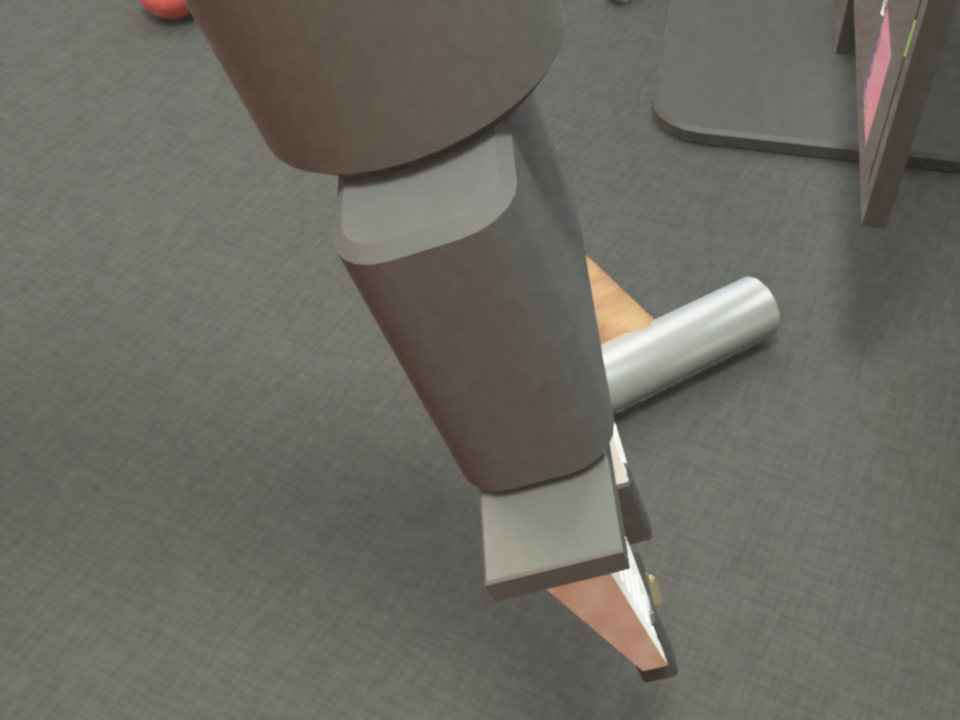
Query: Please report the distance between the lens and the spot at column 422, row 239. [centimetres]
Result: 16.7 centimeters
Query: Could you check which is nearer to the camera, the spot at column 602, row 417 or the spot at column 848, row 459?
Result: the spot at column 602, row 417
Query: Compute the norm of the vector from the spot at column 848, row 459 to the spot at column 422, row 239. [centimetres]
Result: 31.7 centimeters
